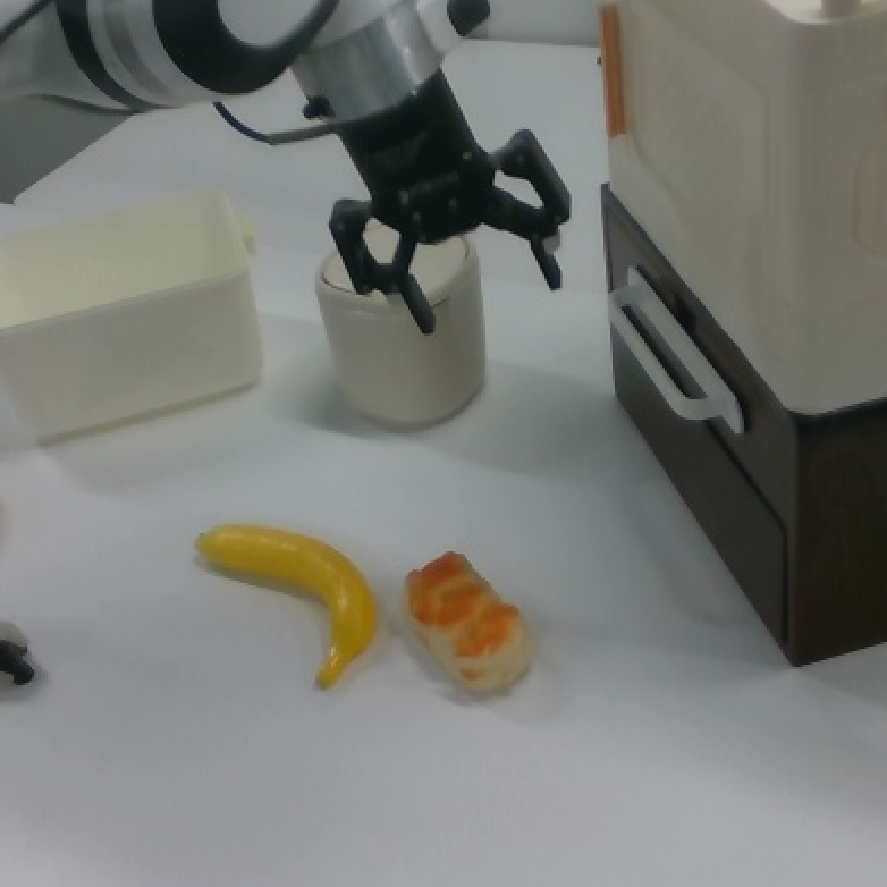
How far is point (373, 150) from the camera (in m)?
0.815
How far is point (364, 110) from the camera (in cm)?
80.8
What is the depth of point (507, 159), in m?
0.845
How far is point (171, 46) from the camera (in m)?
0.691
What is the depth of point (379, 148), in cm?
81.4
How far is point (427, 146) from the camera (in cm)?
81.3
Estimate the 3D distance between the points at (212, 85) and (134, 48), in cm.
4.4
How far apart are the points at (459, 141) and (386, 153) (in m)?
0.046
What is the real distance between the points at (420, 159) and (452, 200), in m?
0.043
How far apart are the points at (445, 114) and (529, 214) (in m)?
0.098
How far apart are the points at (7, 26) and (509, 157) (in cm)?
30.0
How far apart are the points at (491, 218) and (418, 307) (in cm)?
8.6
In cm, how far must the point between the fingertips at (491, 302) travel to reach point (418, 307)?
4.8
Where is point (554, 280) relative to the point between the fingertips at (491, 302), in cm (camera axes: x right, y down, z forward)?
3.9, -1.4, -2.7
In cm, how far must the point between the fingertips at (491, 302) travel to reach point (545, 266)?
5.1
